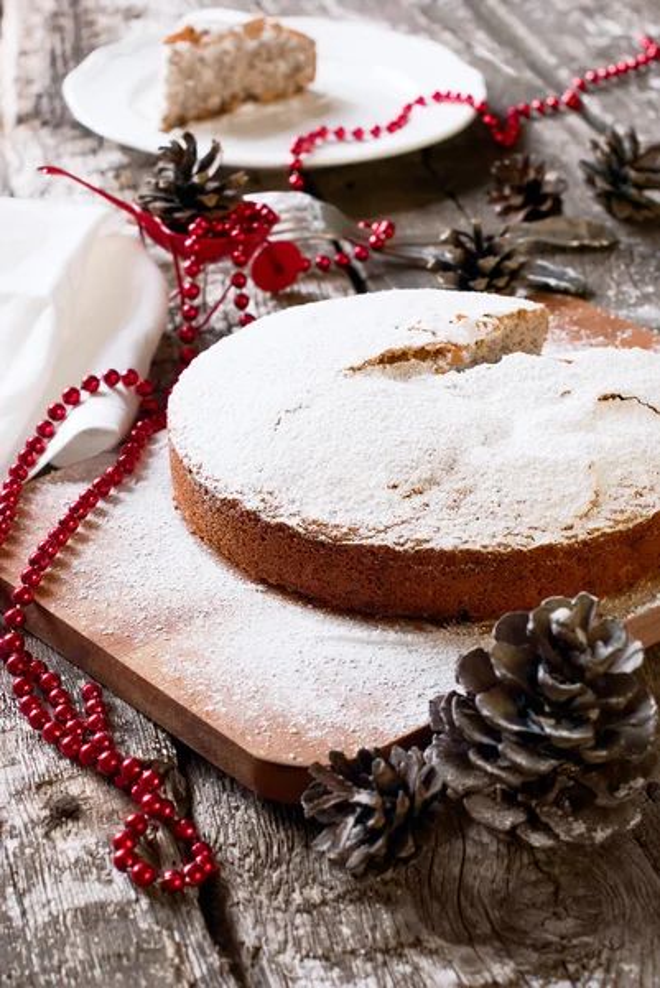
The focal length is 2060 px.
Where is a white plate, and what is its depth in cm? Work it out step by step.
Position in the image: (269, 129)
Endpoints: (68, 102), (483, 89)
Apparent size = sqrt((483 - 68)**2 + (102 - 89)**2) = 415 px
Actual size ~ 21.8 cm
Distance = focal length * actual size / apparent size = 2060 * 21.8 / 415 = 108.2 cm
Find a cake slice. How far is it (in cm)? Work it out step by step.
Position in the image: (232, 68)
Endpoints: (163, 83), (315, 46)
Apparent size = sqrt((315 - 163)**2 + (83 - 46)**2) = 156 px
Actual size ~ 8.0 cm
Distance = focal length * actual size / apparent size = 2060 * 8.0 / 156 = 105.6 cm
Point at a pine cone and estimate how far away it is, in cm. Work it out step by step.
Position in the image: (550, 725)
Endpoints: (534, 843), (567, 600)
Apparent size = sqrt((567 - 534)**2 + (843 - 600)**2) = 245 px
Actual size ~ 7.6 cm
Distance = focal length * actual size / apparent size = 2060 * 7.6 / 245 = 63.9 cm
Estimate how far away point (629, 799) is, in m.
0.640
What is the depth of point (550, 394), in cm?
74.7
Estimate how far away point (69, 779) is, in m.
0.681
